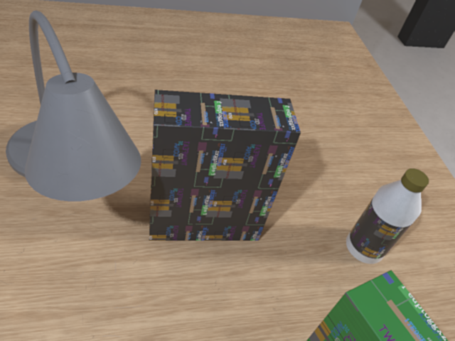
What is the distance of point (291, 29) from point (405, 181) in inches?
25.83

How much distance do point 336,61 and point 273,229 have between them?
533 mm

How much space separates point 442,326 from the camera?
22.49 inches

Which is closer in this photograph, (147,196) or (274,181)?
(274,181)

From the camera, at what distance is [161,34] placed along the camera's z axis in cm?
94.7

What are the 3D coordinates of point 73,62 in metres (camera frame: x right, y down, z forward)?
(-0.304, -0.213, 0.827)

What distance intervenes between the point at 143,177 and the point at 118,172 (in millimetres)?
269

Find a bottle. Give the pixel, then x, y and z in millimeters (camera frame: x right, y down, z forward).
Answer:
[387, 217], at (209, 62, 546)

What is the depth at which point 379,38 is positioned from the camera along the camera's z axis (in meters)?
2.42

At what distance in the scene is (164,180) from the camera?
493 millimetres

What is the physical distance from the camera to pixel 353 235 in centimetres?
61.5

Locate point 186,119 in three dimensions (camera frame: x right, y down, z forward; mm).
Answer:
(-43, -53, 439)

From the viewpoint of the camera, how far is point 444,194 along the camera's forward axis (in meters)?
0.75

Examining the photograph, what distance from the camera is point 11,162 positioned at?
622 millimetres

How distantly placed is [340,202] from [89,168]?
1.472 ft

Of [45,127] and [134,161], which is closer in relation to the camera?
[45,127]

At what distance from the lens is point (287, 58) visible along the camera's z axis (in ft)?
3.16

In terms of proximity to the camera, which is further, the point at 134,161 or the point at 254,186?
the point at 254,186
